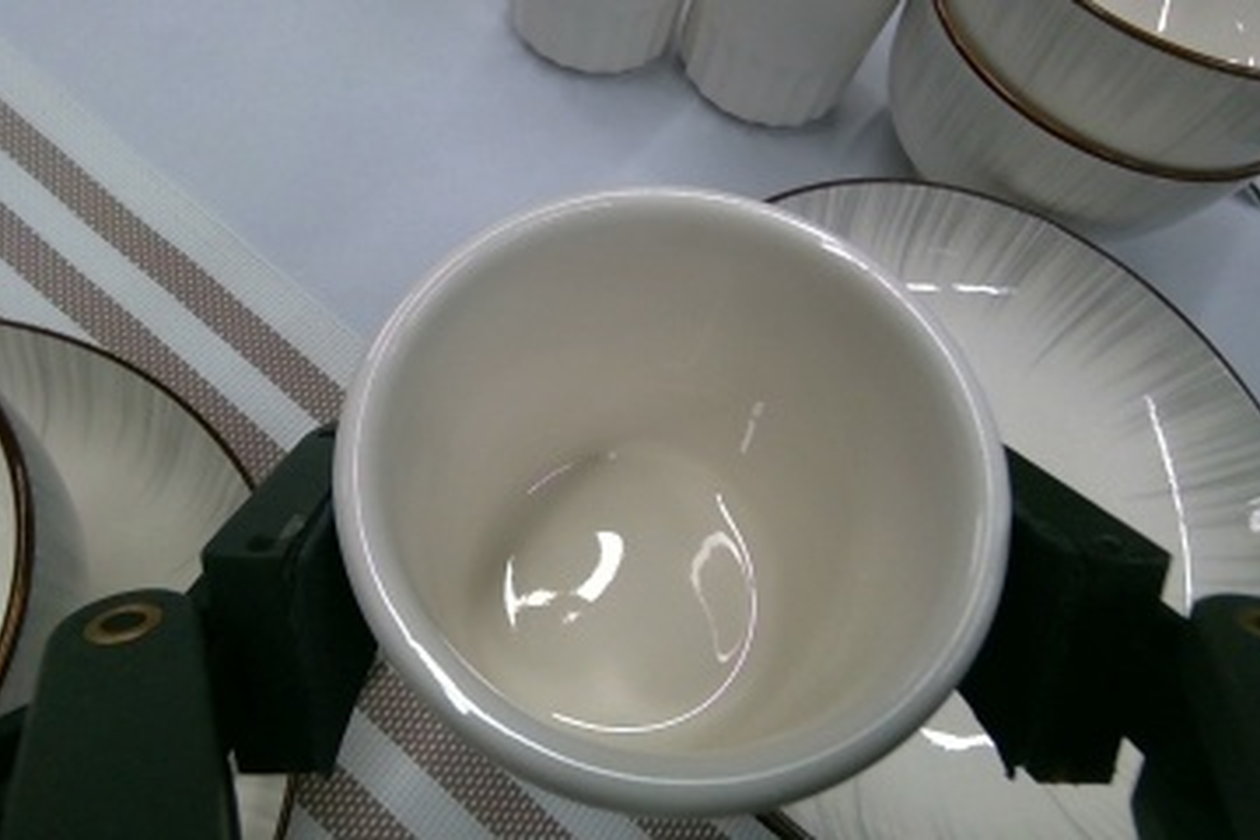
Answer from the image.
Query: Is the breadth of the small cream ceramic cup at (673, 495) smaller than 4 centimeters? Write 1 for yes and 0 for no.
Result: 0
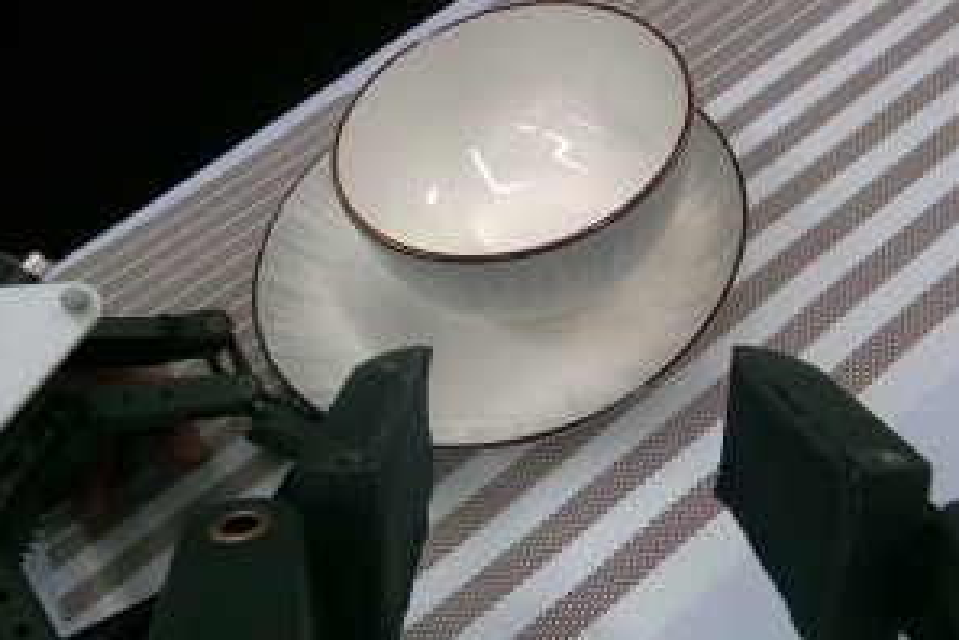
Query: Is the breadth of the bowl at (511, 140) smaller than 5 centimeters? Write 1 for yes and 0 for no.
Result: 0
